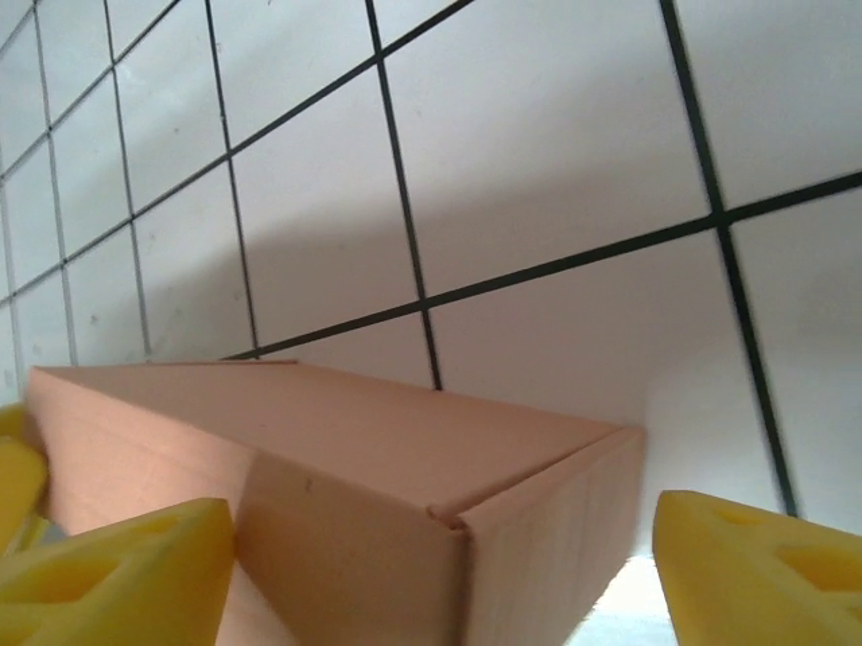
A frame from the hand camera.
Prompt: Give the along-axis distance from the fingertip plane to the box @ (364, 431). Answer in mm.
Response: 27

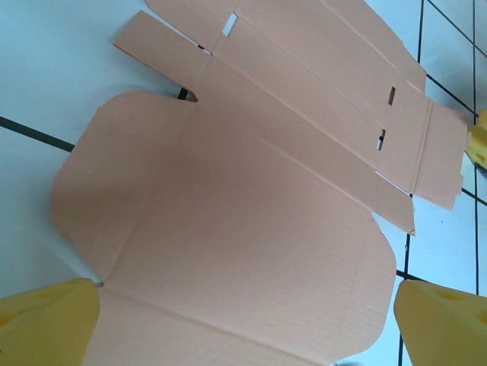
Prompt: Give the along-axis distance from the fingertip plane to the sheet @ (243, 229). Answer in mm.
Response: 72

